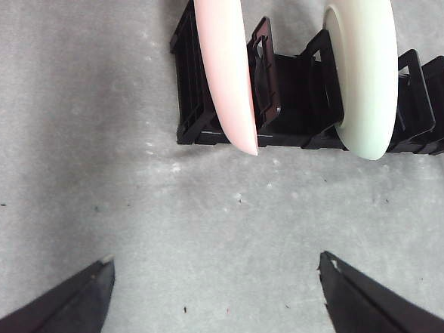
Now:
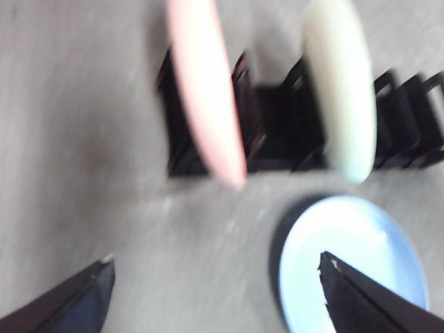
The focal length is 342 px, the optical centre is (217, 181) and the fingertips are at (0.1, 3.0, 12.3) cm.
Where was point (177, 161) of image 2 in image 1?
[188, 126]
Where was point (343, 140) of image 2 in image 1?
[358, 119]
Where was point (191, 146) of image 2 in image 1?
[205, 110]
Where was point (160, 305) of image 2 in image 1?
[163, 268]
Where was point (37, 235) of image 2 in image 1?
[42, 190]
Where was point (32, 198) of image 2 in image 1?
[37, 152]
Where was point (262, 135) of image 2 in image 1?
[276, 107]
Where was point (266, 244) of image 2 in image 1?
[272, 216]
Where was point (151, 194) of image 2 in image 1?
[159, 158]
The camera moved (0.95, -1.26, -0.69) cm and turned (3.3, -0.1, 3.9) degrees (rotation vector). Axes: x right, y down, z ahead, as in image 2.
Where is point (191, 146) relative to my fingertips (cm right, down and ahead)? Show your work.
Match in image 1: (205, 110)
Lens distortion: small
Corrected for the turn = (205, 110) rotated by (-3.3, 0.1, -3.9) degrees = (202, 131)
Shift in y = 131 - 146 = -15 px
Pixels from centre = 131 - 181 = -50 px
Depth = (focal length * move down - pixels from centre * move ahead) / shift = (342 * (-1.26) - (-50) * (-0.69)) / (-15) = (-430.92 - 34.5) / (-15) = -465.42 / (-15) = 31.0 cm
Right of the camera = (x - centre x) * depth / focal length = (191 - 217) * 31.0 / 342 = -2.4 cm
Down from the camera = (y - centre y) * depth / focal length = (146 - 181) * 31.0 / 342 = -3.2 cm
Offset = (right, down, depth) - fingertips = (-2.4, -3.2, 31.0) - (0.1, 3.0, 12.3) = (-2.5, -6.2, 18.7) cm
If I closed now, would that point be between the fingertips? no
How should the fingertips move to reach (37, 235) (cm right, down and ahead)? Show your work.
Match in image 1: (42, 190)
Lens distortion: small
Corrected for the turn = (42, 190) rotated by (-3.3, 0.1, -3.9) degrees = (44, 222)
Shift in y = 222 - 235 = -13 px
Pixels from centre = 222 - 181 = 41 px
Depth = (focal length * move down - pixels from centre * move ahead) / shift = (342 * (-1.26) - 41 * (-0.69)) / (-13) = (-430.92 - (-28.29)) / (-13) = -402.63 / (-13) = 31.0 cm
Right of the camera = (x - centre x) * depth / focal length = (37 - 217) * 31.0 / 342 = -16.3 cm
Down from the camera = (y - centre y) * depth / focal length = (235 - 181) * 31.0 / 342 = 4.9 cm
Offset = (right, down, depth) - fingertips = (-16.3, 4.9, 31.0) - (0.1, 3.0, 12.3) = (-16.4, 1.9, 18.7) cm
If I closed now, would that point be between the fingertips? no
